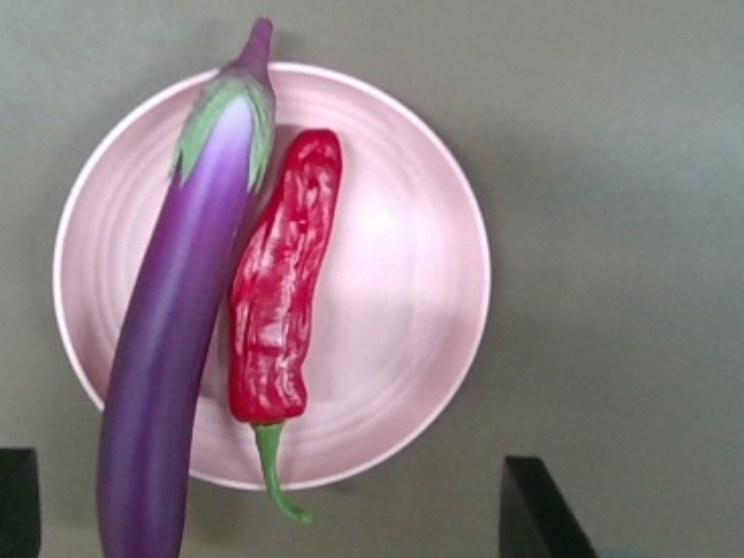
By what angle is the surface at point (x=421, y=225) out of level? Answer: 24°
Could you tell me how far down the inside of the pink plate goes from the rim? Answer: 0.024 metres
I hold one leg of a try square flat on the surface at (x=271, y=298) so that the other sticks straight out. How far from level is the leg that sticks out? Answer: 87°
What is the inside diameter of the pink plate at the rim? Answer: 0.189 metres
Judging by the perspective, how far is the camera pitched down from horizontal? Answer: 76°
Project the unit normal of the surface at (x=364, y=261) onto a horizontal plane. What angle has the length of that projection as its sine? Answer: 3°
